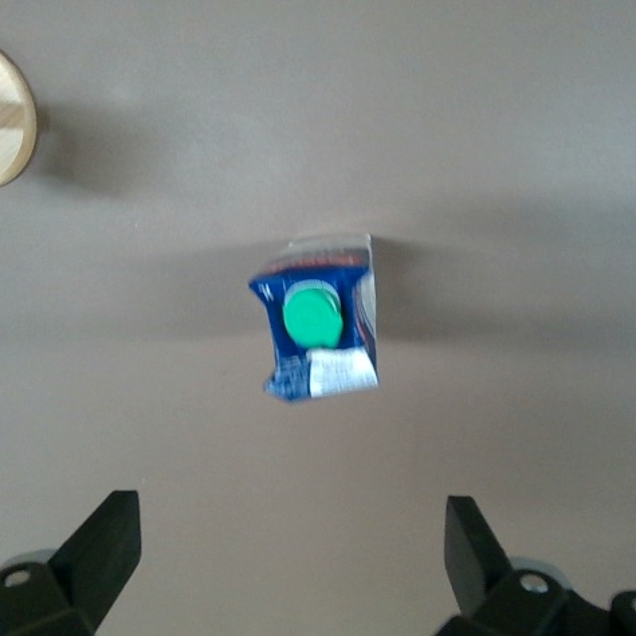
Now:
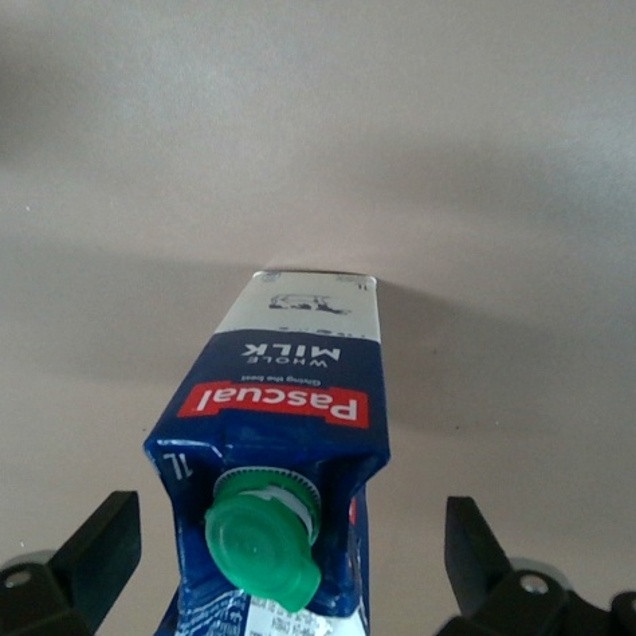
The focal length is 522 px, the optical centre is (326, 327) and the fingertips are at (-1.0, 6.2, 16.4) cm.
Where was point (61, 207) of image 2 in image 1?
[156, 221]
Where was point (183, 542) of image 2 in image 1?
[273, 331]
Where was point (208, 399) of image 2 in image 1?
[275, 268]
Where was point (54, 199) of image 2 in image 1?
[152, 216]
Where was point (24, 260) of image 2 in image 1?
[133, 262]
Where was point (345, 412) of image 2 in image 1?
[344, 263]
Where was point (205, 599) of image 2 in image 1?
[288, 361]
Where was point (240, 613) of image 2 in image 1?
[306, 370]
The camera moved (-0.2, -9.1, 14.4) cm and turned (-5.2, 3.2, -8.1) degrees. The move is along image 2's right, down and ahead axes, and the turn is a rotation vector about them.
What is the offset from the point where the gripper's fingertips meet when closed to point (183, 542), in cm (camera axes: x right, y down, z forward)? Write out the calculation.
Match in image 1: (273, 331)
Lens distortion: small
With the camera's turn undone = (273, 331) rotated by (5.2, -3.2, 8.1) degrees = (246, 274)
Disparity in y = 274 − 542 = -268 px
Pixels from centre = 274 − 327 = -53 px
Depth = (focal length × move down − pixels from centre × move ahead) / disparity = (522 × (-9.1) − (-53) × 14.4) / (-268) = (-4750.2 − (-763.2)) / (-268) = -3987 / (-268) = 14.9 cm
Right of the camera = (x − centre x) × depth / focal length = (183 − 326) × 14.9 / 522 = -4.1 cm
Down from the camera = (y − centre y) × depth / focal length = (542 − 327) × 14.9 / 522 = 6.1 cm
Offset = (right, down, depth) − fingertips = (-4.1, 6.1, 14.9) − (-1.0, 6.2, 16.4) = (-3.1, -0.1, -1.5) cm
Is that point where the fingertips would close? maybe
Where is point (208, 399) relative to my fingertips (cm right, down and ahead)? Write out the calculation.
Match in image 1: (275, 268)
Lens distortion: small
With the camera's turn undone = (275, 268) rotated by (5.2, -3.2, 8.1) degrees = (257, 210)
Disparity in y = 210 − 399 = -189 px
Pixels from centre = 210 − 327 = -117 px
Depth = (focal length × move down − pixels from centre × move ahead) / disparity = (522 × (-9.1) − (-117) × 14.4) / (-189) = (-4750.2 − (-1684.8)) / (-189) = -3065.4 / (-189) = 16.2 cm
Right of the camera = (x − centre x) × depth / focal length = (208 − 326) × 16.2 / 522 = -3.7 cm
Down from the camera = (y − centre y) × depth / focal length = (399 − 327) × 16.2 / 522 = 2.2 cm
Offset = (right, down, depth) − fingertips = (-3.7, 2.2, 16.2) − (-1.0, 6.2, 16.4) = (-2.7, -4.0, -0.2) cm
Is that point where the fingertips would close? no
